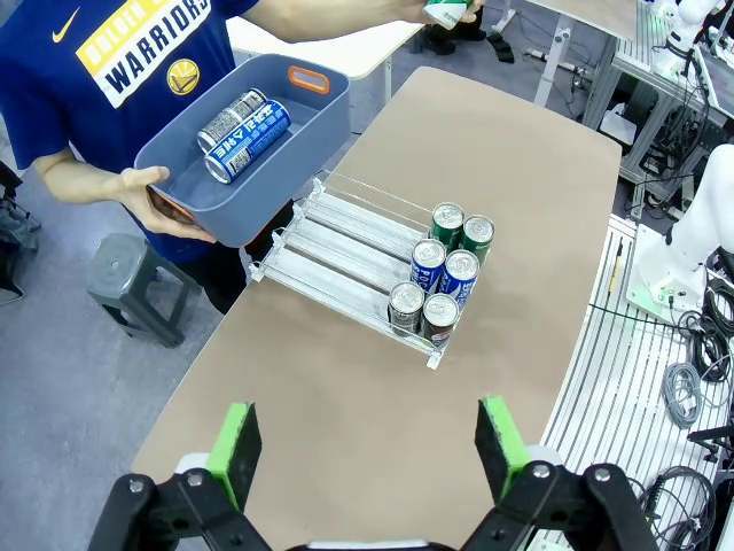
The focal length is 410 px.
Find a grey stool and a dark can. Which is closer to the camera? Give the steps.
Grey stool: pixel (120, 272), depth ≈ 131.9 cm
Dark can: pixel (439, 309), depth ≈ 59.3 cm
Comparison: 59.3 < 131.9
Closer: dark can
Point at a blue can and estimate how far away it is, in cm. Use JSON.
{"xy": [268, 123], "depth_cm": 54.2}
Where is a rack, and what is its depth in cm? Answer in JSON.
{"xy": [342, 253], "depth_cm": 77.5}
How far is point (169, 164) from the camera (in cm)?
53.7
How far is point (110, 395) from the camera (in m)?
1.52
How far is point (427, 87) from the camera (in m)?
0.99
